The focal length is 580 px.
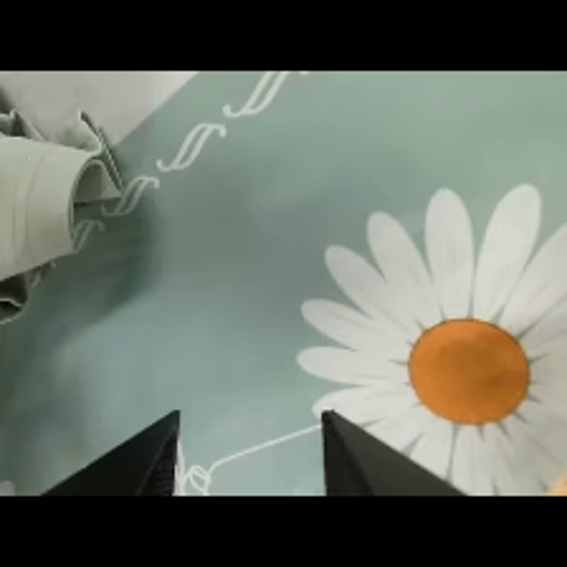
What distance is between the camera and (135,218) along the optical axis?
24.6cm

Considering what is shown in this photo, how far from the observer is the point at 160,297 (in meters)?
0.26

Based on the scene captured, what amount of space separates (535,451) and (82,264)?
200mm

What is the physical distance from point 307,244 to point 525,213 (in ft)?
0.24

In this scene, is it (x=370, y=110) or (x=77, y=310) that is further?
(x=77, y=310)

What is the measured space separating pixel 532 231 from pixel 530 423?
0.07 meters

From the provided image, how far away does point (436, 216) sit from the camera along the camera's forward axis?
7.52 inches

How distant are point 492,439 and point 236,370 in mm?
103

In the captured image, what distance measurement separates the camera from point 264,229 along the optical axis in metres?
0.22

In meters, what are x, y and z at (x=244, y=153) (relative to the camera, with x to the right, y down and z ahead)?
(-0.001, -0.060, 0.213)

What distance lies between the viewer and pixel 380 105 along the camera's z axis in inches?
7.38

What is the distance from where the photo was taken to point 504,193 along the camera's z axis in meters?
0.18

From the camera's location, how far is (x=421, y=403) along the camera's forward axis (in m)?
0.21

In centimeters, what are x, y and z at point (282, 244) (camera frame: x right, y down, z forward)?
(1.4, -2.7, 22.0)

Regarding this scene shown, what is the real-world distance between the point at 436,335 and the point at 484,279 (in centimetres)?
2.5

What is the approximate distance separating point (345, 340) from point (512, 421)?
64 millimetres

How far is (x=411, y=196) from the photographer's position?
0.19 metres

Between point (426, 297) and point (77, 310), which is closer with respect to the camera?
point (426, 297)

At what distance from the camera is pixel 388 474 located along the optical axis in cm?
14.2

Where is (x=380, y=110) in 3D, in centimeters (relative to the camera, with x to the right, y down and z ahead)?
(4.4, -6.6, 18.8)
